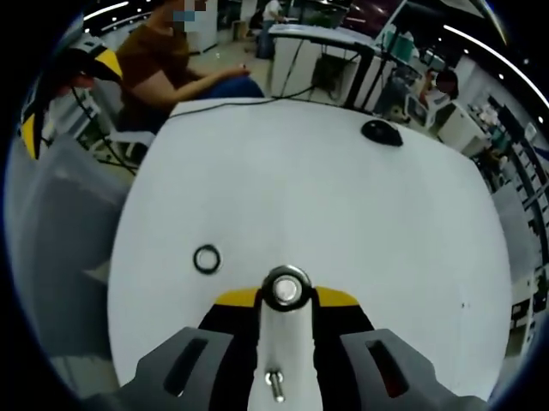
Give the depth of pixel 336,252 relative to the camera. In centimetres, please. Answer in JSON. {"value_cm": 21.2}
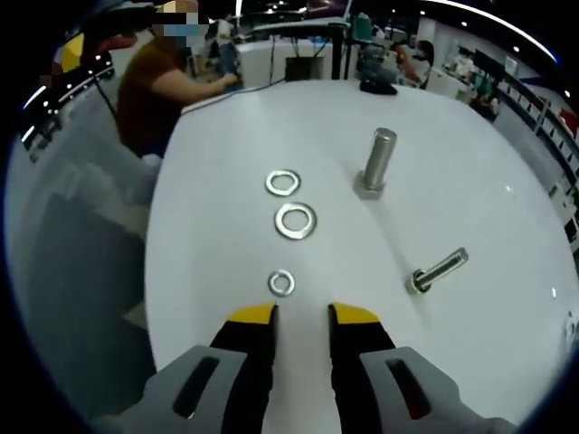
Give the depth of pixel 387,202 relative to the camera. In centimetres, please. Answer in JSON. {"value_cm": 17.4}
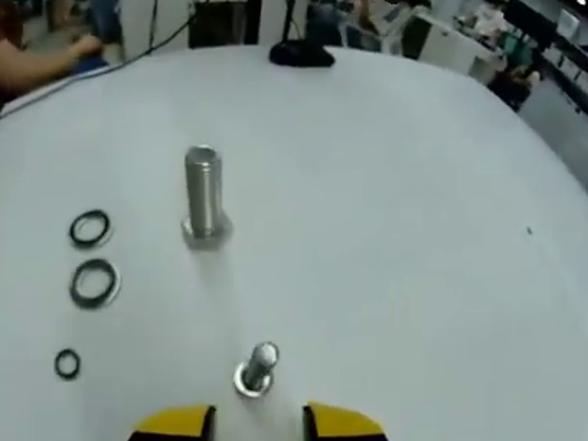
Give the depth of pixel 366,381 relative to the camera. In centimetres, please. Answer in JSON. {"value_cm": 15.5}
